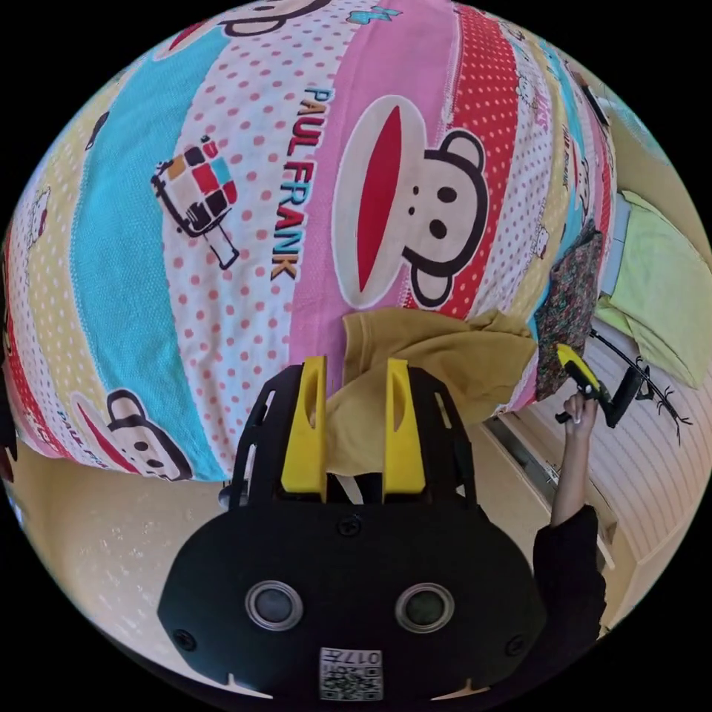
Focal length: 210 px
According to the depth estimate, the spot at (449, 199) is 5.5 inches from the camera.
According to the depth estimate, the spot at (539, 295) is 10.4 inches from the camera.
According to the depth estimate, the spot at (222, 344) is 5.8 inches from the camera.
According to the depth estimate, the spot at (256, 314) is 5.8 inches from the camera.
